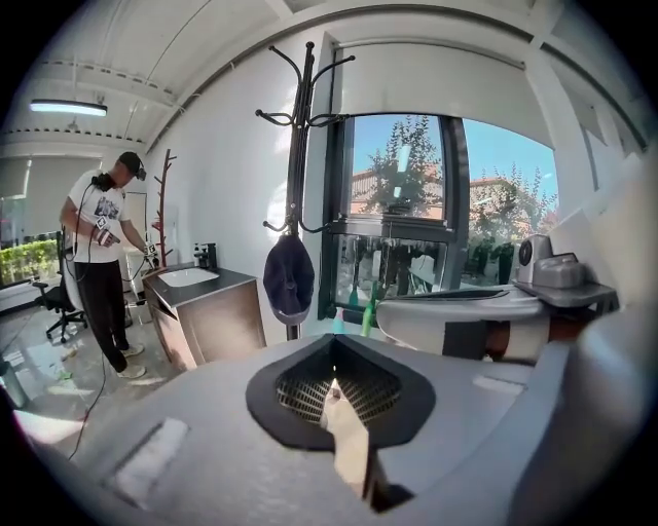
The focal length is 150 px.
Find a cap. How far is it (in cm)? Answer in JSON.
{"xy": [289, 278], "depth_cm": 32.6}
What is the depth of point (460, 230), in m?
0.661
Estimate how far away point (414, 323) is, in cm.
7.4
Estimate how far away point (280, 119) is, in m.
0.656
